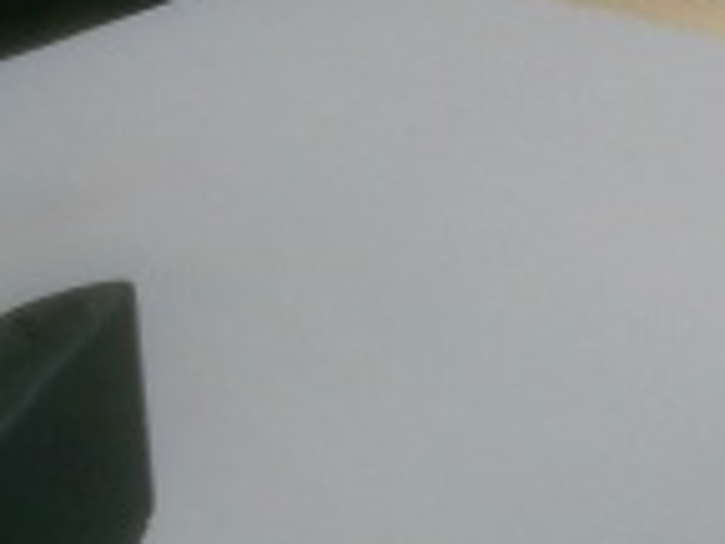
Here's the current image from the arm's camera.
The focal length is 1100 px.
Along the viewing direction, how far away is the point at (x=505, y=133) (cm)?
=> 46.4 cm
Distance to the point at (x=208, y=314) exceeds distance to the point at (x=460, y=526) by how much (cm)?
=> 9.2 cm
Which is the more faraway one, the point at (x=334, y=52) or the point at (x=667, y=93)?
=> the point at (x=334, y=52)
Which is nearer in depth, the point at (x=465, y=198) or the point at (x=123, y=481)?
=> the point at (x=123, y=481)
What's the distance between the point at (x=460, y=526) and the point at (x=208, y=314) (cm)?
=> 13.0 cm
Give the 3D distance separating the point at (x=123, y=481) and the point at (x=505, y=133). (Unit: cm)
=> 39.6 cm
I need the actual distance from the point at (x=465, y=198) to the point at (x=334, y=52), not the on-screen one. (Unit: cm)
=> 16.5 cm
